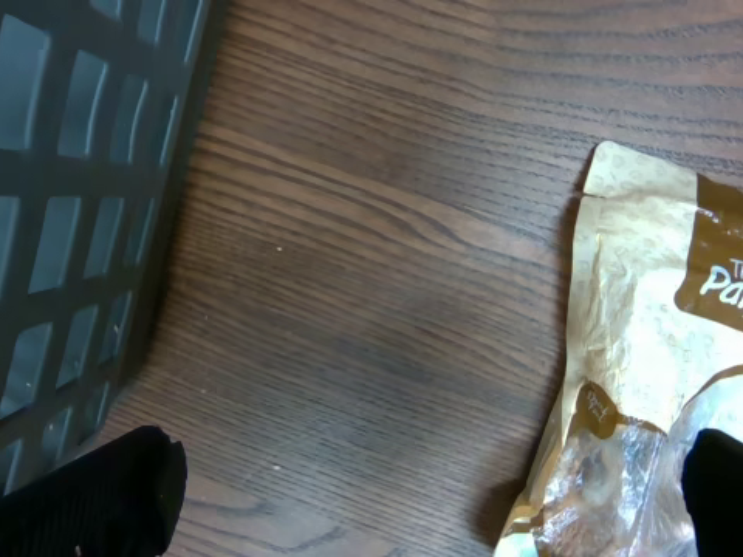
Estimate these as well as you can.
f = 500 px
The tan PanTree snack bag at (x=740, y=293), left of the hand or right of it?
In this image, the tan PanTree snack bag at (x=740, y=293) sits on the gripper's right.
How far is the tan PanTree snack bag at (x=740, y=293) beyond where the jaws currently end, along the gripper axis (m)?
The remaining forward travel before the fingers are even with the tan PanTree snack bag at (x=740, y=293) is 0.100 m.
